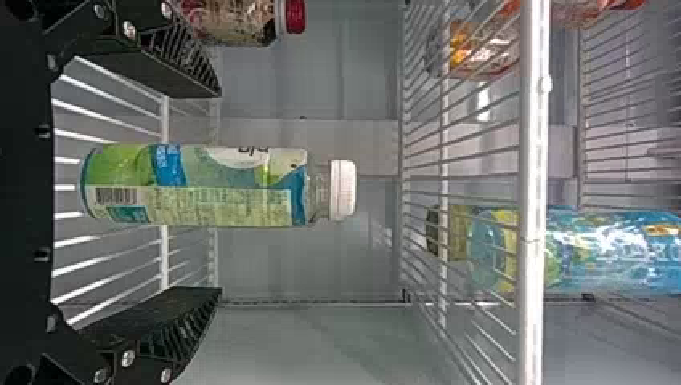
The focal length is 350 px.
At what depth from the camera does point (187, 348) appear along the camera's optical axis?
15.4 cm

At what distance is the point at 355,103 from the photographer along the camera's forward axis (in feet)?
1.777

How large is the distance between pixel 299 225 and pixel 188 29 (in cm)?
13.9

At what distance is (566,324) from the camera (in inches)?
17.45

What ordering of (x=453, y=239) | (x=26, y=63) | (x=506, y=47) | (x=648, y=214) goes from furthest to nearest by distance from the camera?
1. (x=453, y=239)
2. (x=648, y=214)
3. (x=506, y=47)
4. (x=26, y=63)

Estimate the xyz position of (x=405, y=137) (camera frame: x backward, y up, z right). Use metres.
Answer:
(-0.522, 0.081, 0.089)

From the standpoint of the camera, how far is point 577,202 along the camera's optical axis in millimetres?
536

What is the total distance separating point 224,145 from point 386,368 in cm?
37.0

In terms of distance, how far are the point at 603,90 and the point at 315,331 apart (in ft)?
1.787

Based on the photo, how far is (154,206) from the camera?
0.756 feet

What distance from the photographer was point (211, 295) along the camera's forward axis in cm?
17.7

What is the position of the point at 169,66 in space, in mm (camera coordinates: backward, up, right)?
(-146, 52, -74)

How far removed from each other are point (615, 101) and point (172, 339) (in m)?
0.655

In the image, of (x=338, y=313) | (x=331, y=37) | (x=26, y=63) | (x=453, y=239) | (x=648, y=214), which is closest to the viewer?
(x=26, y=63)

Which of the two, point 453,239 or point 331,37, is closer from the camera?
point 453,239

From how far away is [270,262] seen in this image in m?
0.527

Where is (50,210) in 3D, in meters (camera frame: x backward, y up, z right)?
(-0.082, -0.005, -0.070)

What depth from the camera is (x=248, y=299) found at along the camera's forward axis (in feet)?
1.685

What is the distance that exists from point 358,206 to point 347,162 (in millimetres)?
292

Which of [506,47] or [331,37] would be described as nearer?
[506,47]

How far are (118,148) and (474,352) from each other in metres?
0.377

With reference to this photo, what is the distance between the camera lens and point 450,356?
0.356 metres

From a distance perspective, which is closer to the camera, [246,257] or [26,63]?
[26,63]
